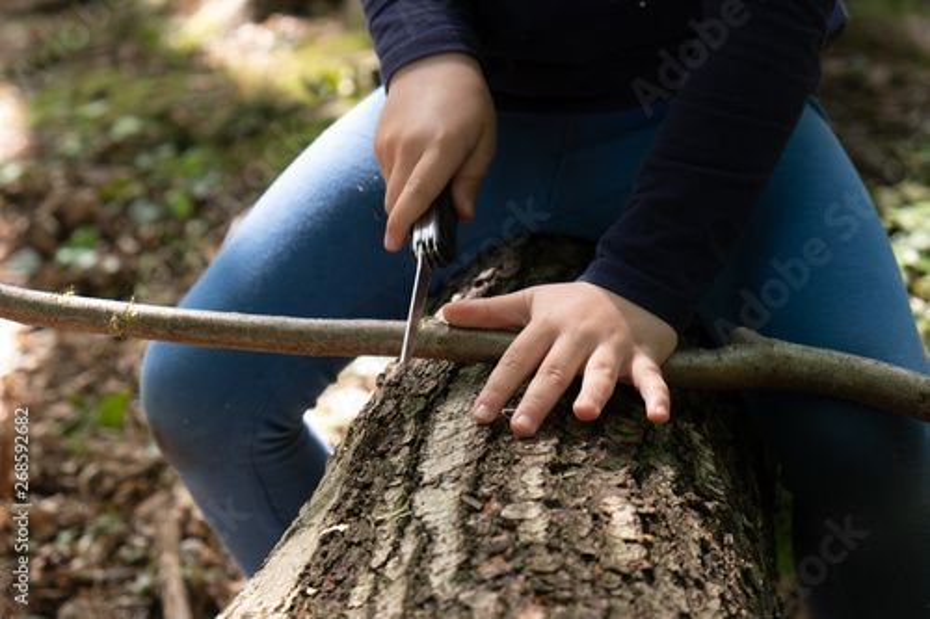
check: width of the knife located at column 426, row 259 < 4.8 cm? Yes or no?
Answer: yes
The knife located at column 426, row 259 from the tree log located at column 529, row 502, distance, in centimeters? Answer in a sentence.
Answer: distance from the knife located at column 426, row 259 to the tree log located at column 529, row 502 is roughly 16.1 cm
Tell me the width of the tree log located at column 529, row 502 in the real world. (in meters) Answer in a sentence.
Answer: Width-wise, the tree log located at column 529, row 502 comes in at 0.241 m.
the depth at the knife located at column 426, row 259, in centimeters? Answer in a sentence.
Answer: Looking through the camera, the knife located at column 426, row 259 is about 67.5 cm away.
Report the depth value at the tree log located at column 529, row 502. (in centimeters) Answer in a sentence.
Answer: The tree log located at column 529, row 502 lies at roughly 59.0 cm from the camera.
